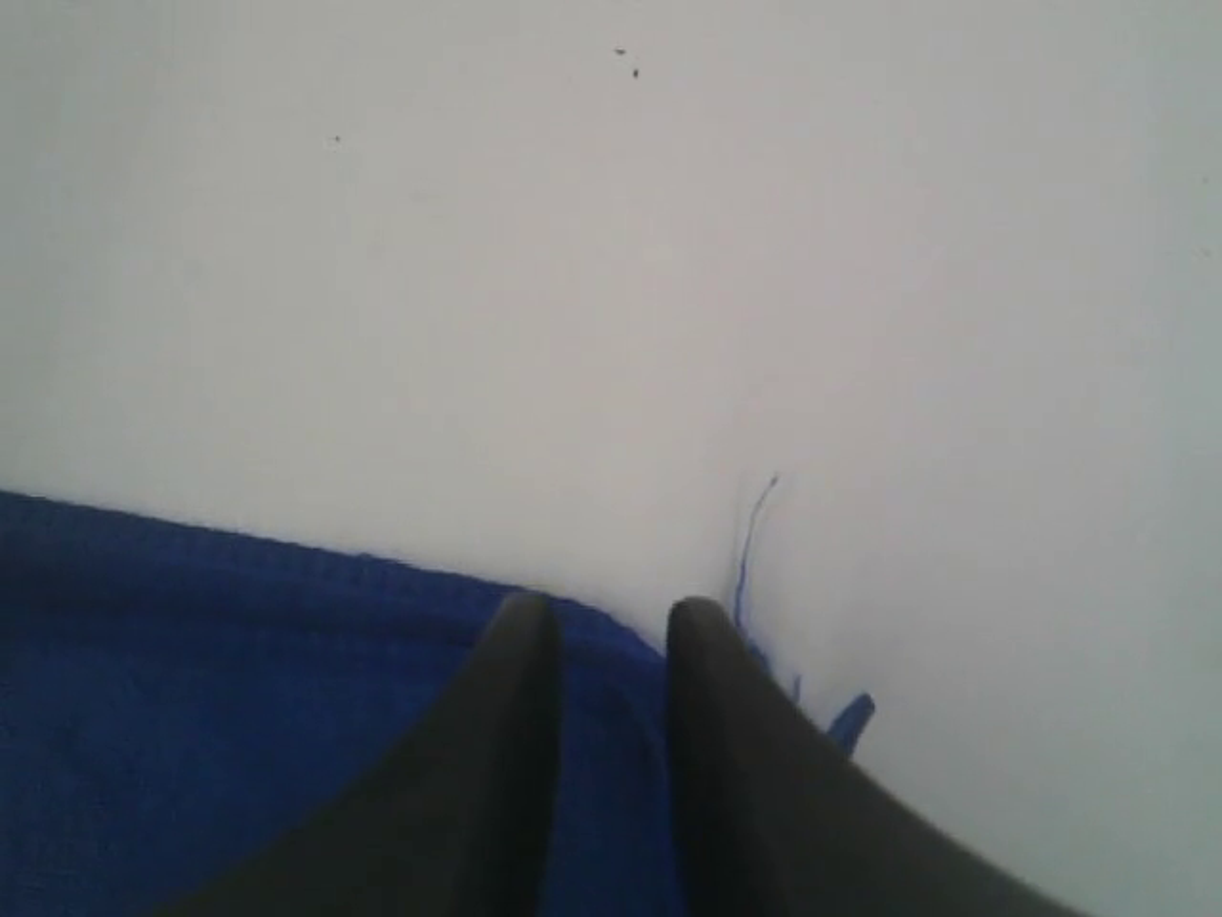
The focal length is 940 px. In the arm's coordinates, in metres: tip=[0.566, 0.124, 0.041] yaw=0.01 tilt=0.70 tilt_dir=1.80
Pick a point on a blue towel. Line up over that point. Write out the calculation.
Blue towel: pixel (201, 682)
Going straight down, the gripper lands at: (634, 683)
Error right in the picture ≈ -0.073 m
Error up in the picture ≈ -0.001 m
Picture right, in the arm's axes = (cos(yaw), sin(yaw)) = (cos(0.01), sin(0.01)) = (1.000, 0.010)
Picture up, in the arm's axes = (-sin(yaw), cos(yaw)) = (-0.010, 1.000)
Move = error right × picture right + error up × picture up = -0.073 × (1.000, 0.010) + (-0.001) × (-0.010, 1.000) = (-0.073, -0.002) m
Goal = tip + move = (0.566, 0.124) + (-0.073, -0.002) = (0.493, 0.122) m
Distance to move = √((-0.073)² + (-0.002)²) = 0.073 m
Lined up before moving (within 0.02 m)? 0.073 ≥ 0.02, so no
